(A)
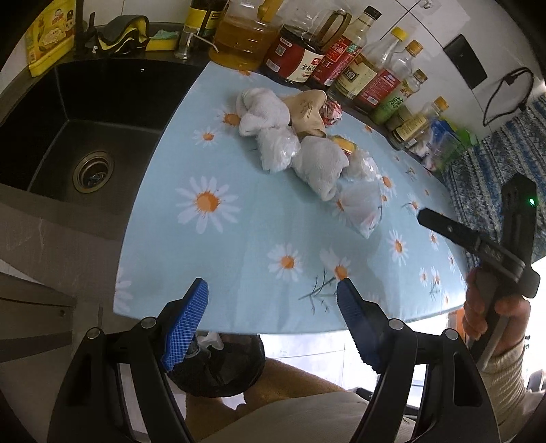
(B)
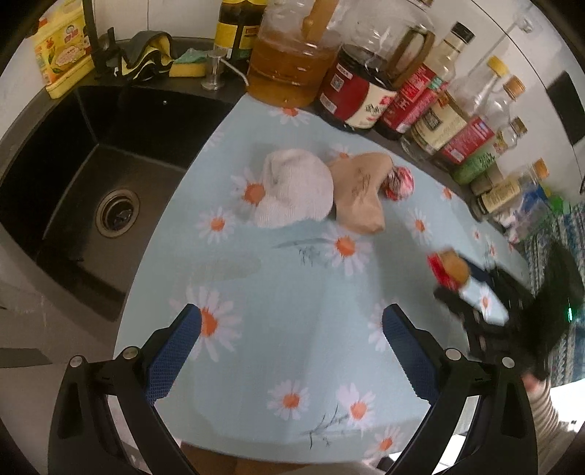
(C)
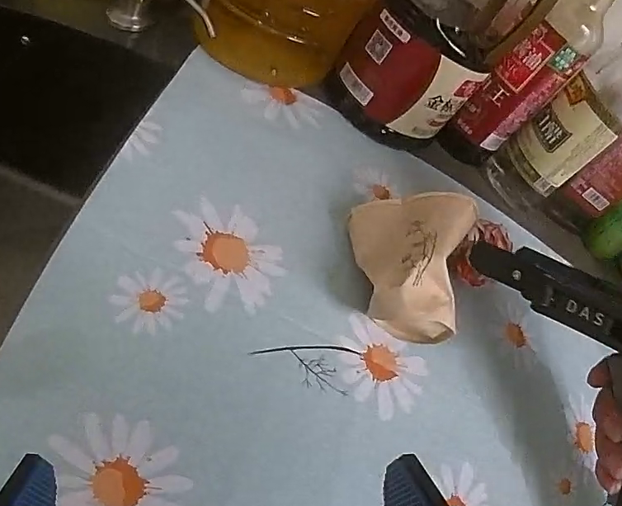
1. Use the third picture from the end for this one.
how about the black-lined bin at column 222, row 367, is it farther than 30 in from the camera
No
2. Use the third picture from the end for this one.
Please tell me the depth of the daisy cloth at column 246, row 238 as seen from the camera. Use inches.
8.3 in
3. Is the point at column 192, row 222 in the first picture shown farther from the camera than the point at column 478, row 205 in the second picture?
No
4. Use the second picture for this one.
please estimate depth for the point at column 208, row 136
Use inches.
12.8 in
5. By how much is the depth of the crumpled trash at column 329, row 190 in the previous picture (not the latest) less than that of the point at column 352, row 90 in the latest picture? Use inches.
6.9 in
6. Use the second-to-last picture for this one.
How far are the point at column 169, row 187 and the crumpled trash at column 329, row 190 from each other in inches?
13.8 in
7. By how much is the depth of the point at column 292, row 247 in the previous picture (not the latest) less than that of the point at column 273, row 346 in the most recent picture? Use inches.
1.6 in
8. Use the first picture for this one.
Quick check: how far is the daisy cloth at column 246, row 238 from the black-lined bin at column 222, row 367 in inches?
20.5 in
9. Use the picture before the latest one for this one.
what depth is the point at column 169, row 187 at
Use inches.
15.6 in
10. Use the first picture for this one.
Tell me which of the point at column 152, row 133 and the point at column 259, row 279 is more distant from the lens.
The point at column 152, row 133
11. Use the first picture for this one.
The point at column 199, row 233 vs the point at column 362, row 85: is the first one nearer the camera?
Yes
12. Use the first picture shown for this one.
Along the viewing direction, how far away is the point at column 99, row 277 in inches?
5.4 in
